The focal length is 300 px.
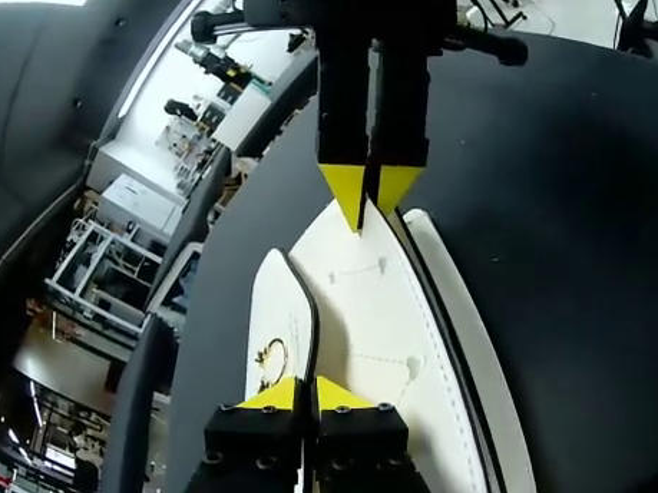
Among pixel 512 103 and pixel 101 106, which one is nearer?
pixel 512 103

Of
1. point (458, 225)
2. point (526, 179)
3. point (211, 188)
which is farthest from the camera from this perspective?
point (211, 188)

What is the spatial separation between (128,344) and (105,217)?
2.942 m

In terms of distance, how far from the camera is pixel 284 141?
659 mm

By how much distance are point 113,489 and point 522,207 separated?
1.142 metres

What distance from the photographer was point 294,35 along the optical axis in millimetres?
4196

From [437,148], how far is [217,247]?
1.778 ft

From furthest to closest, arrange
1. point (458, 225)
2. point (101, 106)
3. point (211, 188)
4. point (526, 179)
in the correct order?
point (101, 106)
point (211, 188)
point (458, 225)
point (526, 179)

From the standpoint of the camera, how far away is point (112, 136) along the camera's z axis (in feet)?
15.487

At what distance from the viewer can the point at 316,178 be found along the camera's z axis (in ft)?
1.264

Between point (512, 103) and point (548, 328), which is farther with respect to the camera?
point (512, 103)

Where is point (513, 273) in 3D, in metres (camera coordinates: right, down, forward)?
(0.092, 0.011, 0.130)

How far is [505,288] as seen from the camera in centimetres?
13.0

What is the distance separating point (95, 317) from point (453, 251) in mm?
3236

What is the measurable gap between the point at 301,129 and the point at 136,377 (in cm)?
96.8

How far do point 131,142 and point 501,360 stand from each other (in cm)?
661.2

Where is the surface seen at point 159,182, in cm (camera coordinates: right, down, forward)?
(-314.2, -126.6, 499.9)

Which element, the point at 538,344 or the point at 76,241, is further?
the point at 76,241

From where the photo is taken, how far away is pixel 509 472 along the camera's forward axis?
7.9 centimetres

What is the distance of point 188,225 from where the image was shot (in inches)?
62.80

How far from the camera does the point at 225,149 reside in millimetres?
2524

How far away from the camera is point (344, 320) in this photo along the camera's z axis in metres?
0.133

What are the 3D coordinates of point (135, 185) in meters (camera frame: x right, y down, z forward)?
(-3.527, -1.207, 4.712)
